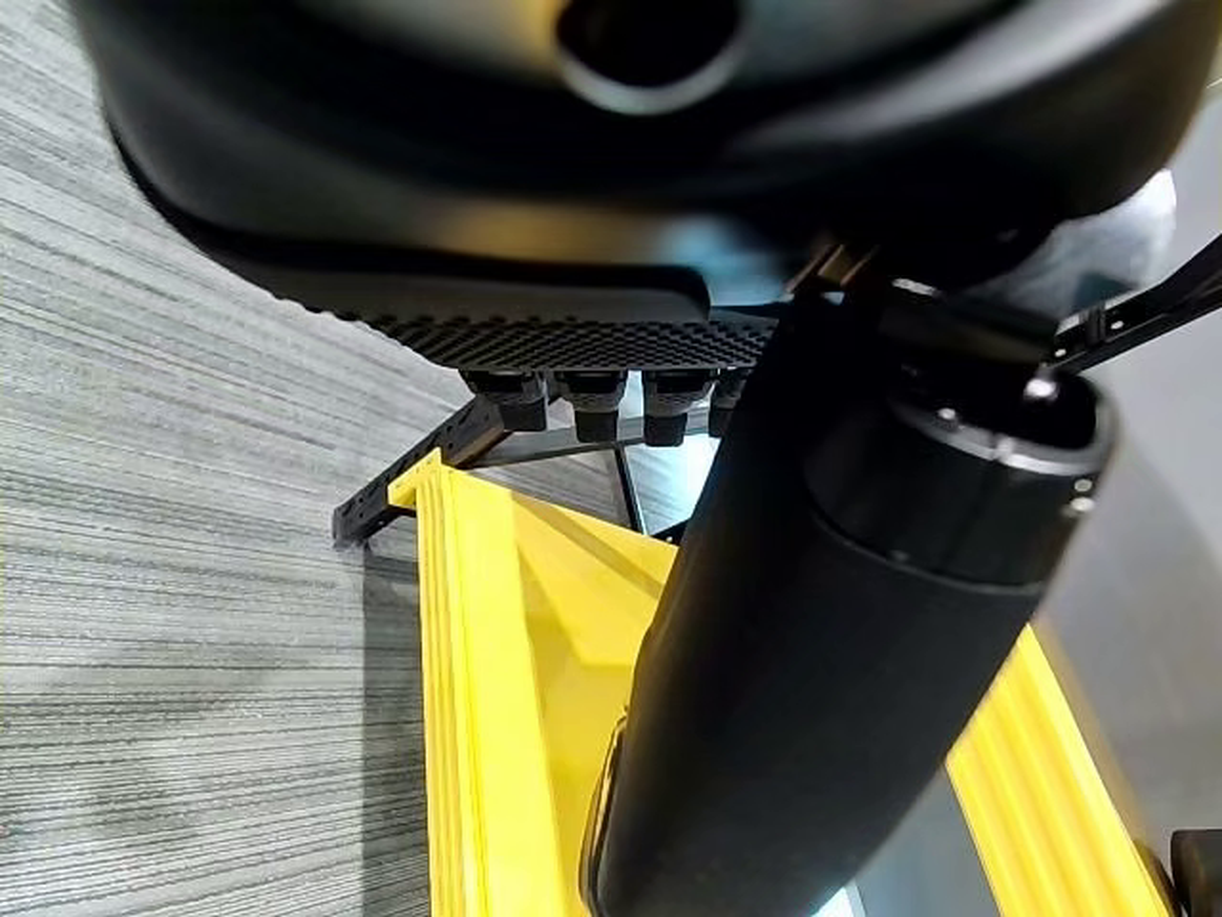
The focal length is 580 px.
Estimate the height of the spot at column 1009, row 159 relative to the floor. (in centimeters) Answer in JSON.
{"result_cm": 64.1}
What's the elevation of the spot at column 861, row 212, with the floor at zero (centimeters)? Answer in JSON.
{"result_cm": 63.0}
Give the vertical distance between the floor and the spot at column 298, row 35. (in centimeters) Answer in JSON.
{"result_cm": 60.6}
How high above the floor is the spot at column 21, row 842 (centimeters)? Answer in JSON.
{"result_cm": 0.0}
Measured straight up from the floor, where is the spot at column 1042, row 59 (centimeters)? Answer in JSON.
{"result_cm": 64.4}
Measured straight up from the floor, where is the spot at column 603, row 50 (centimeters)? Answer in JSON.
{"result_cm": 62.2}
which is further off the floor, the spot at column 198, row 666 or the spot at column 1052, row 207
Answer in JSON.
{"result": "spot at column 1052, row 207"}
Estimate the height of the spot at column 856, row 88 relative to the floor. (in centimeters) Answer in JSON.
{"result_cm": 63.4}
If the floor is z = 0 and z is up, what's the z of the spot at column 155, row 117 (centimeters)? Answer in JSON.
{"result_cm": 59.2}
